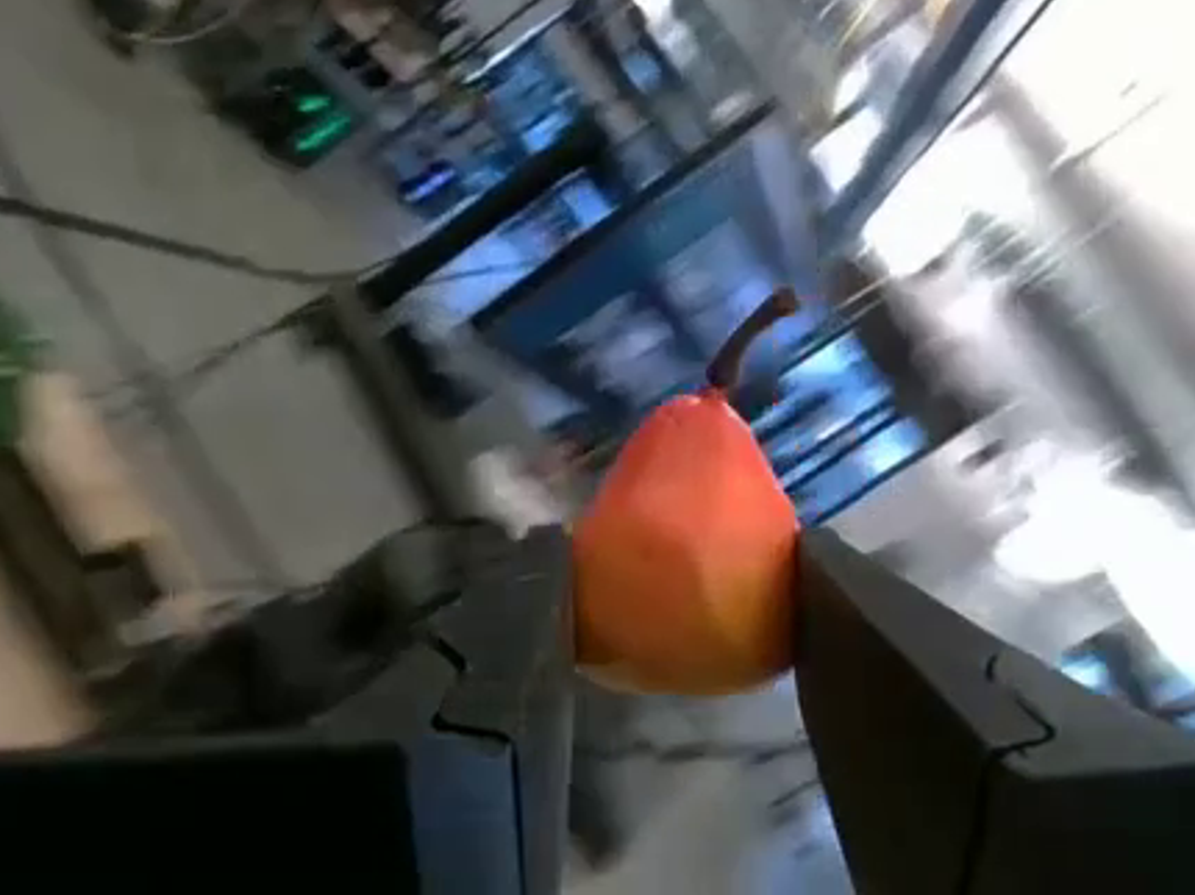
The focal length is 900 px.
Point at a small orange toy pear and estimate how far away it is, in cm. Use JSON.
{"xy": [685, 535], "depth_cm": 10.2}
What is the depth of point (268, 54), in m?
4.52
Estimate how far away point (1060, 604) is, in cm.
428.5
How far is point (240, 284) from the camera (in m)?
3.34
